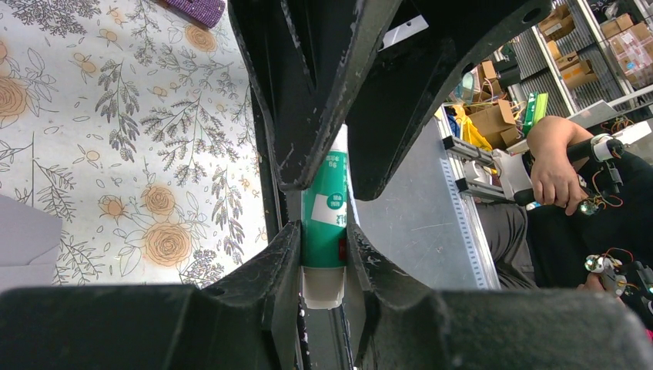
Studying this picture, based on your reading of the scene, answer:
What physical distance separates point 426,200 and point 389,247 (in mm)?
184

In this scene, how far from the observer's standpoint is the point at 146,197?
299 millimetres

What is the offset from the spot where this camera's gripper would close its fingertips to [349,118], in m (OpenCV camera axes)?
(0.013, -0.055, 0.024)

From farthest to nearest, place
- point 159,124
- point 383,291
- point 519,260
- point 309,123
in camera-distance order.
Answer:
point 519,260
point 159,124
point 309,123
point 383,291

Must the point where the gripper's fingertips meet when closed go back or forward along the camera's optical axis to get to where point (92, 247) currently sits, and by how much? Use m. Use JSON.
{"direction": "forward", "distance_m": 0.109}

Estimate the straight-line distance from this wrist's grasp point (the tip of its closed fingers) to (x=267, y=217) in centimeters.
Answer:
24.4

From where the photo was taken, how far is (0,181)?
0.772 feet

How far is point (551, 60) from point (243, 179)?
398.4 cm

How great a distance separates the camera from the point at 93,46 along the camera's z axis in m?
0.313

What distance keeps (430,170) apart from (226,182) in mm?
484

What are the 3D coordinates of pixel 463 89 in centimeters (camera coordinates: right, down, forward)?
(115.9, -85.3, 282.7)

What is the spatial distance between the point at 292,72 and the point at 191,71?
0.313 meters

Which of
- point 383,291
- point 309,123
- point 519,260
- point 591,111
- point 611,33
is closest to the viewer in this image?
point 383,291

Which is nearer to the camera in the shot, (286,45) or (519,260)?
(286,45)

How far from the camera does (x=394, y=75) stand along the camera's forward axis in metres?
0.160

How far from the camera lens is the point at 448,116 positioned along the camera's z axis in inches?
108.82

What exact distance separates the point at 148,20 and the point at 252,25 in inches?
12.60

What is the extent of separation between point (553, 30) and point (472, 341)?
443.2 centimetres

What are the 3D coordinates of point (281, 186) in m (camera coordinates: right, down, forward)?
(-0.017, -0.001, 0.123)

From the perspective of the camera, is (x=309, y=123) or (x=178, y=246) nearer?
(x=309, y=123)

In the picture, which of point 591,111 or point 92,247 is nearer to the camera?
point 92,247

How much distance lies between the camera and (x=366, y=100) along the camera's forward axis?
16.8cm

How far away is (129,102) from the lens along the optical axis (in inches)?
12.53

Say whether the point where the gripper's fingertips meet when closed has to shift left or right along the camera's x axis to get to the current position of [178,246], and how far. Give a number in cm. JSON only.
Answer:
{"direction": "left", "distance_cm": 13.6}

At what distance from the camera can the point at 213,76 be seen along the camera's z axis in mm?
400

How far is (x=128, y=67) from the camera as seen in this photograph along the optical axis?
0.330 metres

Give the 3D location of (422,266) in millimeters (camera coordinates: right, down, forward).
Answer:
(161, 132, 563)
